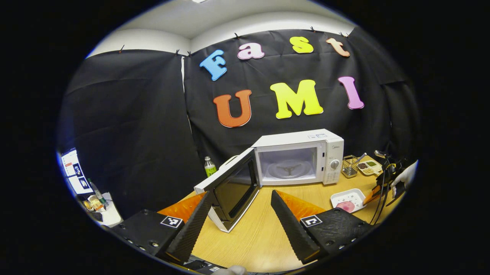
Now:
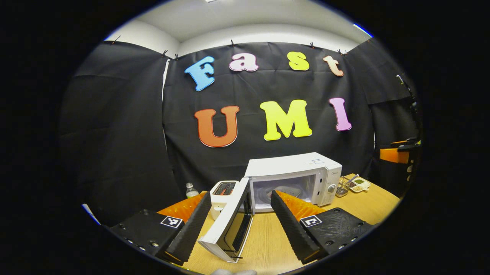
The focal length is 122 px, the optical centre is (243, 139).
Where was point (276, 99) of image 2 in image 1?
[285, 80]
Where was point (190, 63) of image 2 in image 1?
[202, 58]
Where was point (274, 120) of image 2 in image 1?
[285, 100]
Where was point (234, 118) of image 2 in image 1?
[247, 101]
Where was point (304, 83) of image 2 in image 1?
[311, 64]
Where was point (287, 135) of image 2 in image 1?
[298, 113]
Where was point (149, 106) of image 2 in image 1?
[172, 98]
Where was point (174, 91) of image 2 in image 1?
[193, 83]
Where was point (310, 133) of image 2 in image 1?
[321, 110]
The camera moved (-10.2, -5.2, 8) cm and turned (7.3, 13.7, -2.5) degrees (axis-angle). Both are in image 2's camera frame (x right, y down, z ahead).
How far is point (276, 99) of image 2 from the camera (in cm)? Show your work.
Match in image 1: (285, 80)
Lens distortion: too large to triangulate
Depth ≈ 77.3 cm
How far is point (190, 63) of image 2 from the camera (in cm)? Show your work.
Match in image 1: (202, 58)
Lens distortion: too large to triangulate
Depth ≈ 75.7 cm
